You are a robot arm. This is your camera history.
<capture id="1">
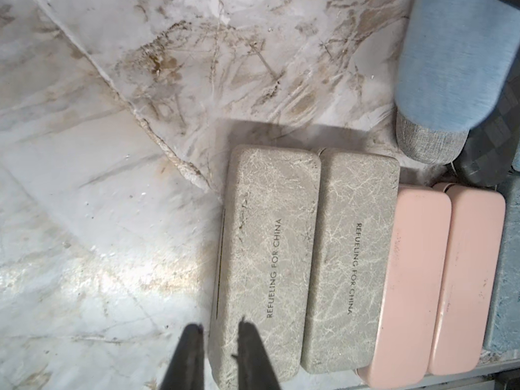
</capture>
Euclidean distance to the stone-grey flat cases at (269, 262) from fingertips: 143 millimetres
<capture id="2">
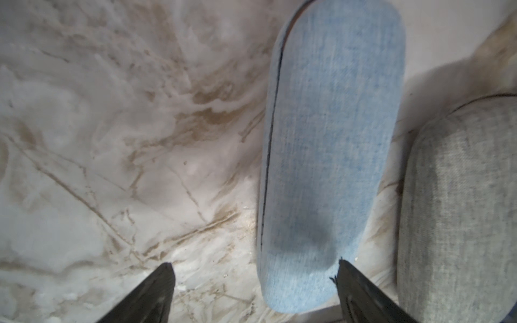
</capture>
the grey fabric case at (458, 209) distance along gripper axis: 6 millimetres
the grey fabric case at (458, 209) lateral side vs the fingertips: Right
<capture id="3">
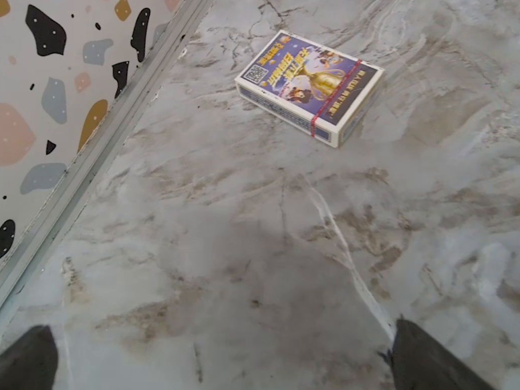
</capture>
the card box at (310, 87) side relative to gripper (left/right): Right
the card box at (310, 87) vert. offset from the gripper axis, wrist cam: Up by 16 millimetres
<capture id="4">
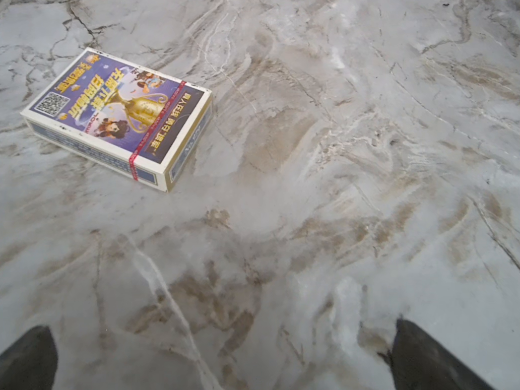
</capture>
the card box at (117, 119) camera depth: 181 millimetres
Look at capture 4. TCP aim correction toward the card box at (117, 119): Left by 56 millimetres, up by 19 millimetres
